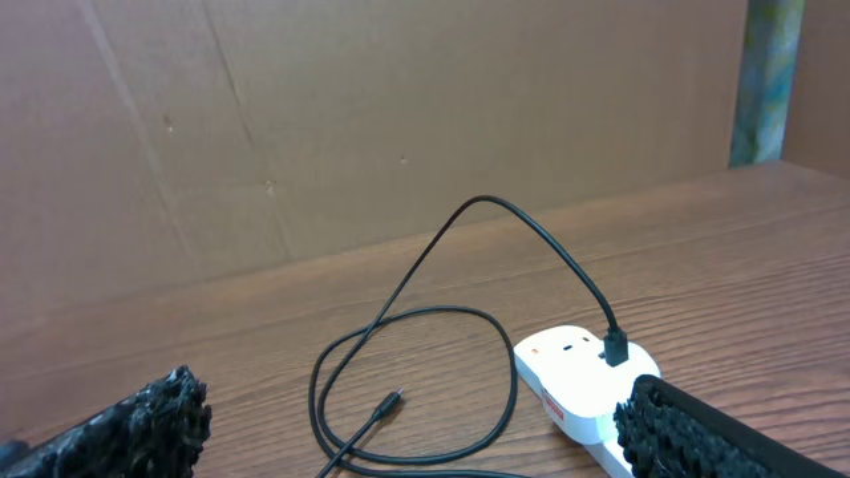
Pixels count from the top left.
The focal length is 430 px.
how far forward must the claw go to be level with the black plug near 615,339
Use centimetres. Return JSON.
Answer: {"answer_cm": 13.5}
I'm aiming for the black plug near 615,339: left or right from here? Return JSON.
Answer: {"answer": "right"}
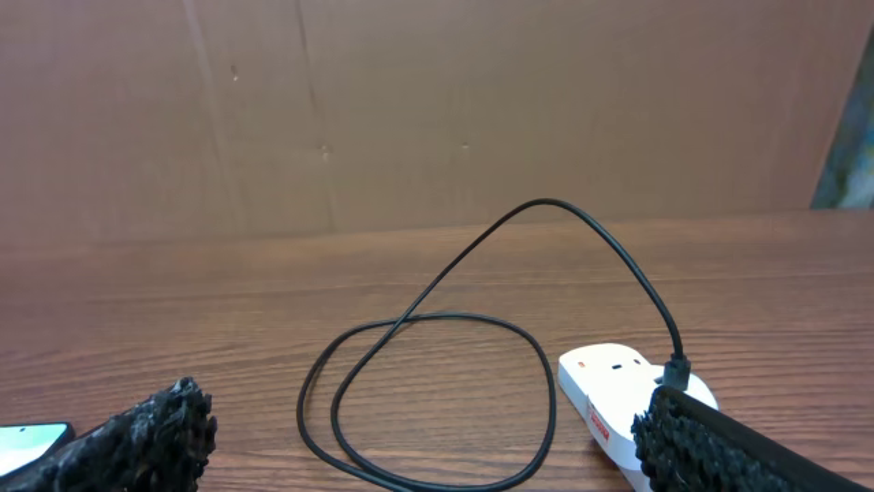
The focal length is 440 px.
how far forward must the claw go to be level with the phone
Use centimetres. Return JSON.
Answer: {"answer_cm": 15.7}
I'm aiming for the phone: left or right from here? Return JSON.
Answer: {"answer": "left"}
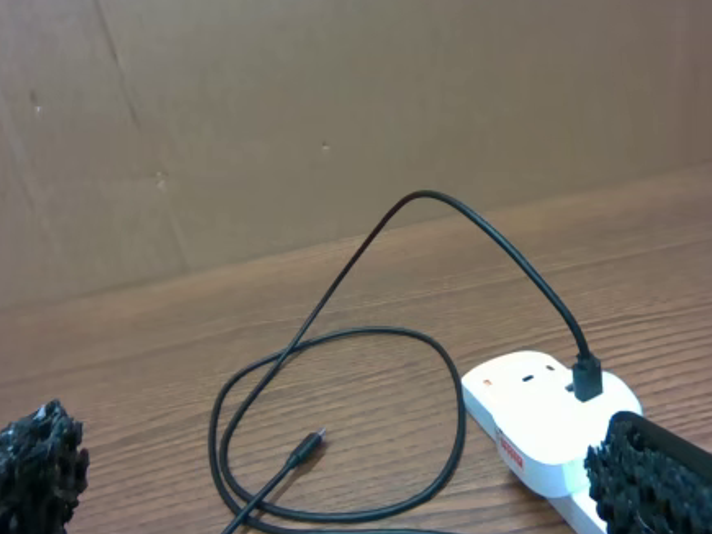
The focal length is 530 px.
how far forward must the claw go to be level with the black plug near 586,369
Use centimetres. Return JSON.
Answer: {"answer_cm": 13.5}
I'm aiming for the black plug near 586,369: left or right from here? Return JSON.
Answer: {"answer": "right"}
